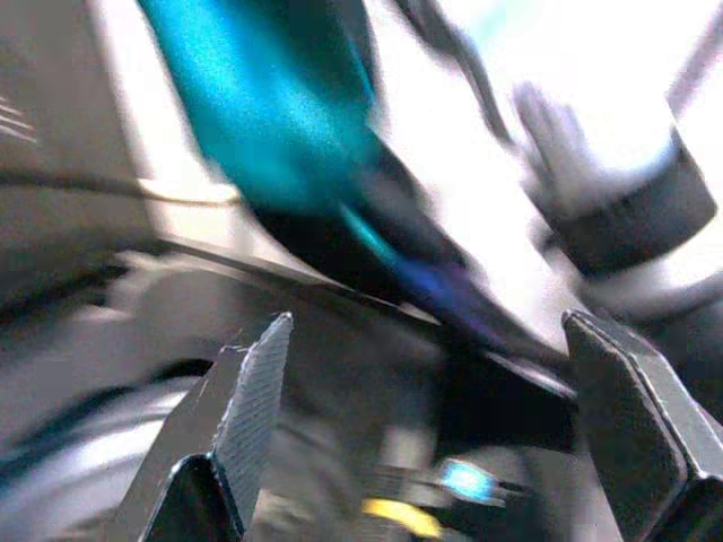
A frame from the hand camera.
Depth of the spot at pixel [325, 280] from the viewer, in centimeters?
37.6 centimeters.

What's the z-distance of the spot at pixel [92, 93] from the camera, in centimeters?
33.3 centimeters.

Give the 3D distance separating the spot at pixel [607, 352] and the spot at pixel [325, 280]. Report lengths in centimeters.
30.1 centimeters.

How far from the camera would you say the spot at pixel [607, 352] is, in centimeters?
8.5 centimeters.

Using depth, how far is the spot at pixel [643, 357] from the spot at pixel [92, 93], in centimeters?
38.2 centimeters.

